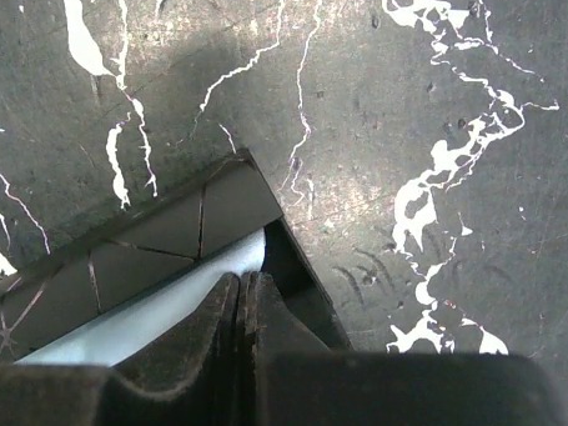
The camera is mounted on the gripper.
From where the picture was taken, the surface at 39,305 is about 139 mm away.
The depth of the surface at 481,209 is 184 mm.
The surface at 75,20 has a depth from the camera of 148 mm.
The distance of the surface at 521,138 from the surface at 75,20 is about 154 mm.
